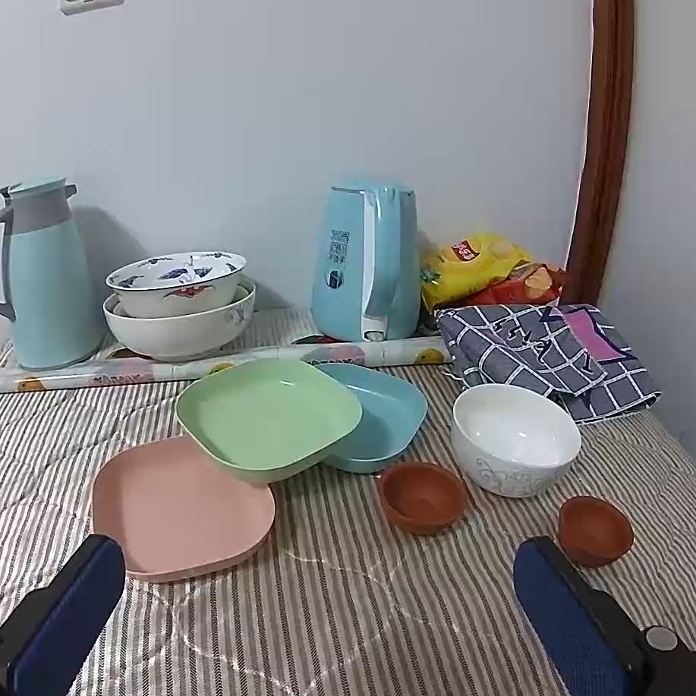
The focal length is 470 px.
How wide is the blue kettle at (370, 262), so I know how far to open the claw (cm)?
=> 13.3 cm
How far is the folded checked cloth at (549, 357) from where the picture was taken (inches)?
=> 21.0 in
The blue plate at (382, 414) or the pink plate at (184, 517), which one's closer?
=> the pink plate
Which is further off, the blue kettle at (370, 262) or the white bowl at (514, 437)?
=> the blue kettle
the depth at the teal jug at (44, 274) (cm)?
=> 48.4 cm
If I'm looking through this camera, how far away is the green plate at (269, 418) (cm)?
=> 42.6 cm
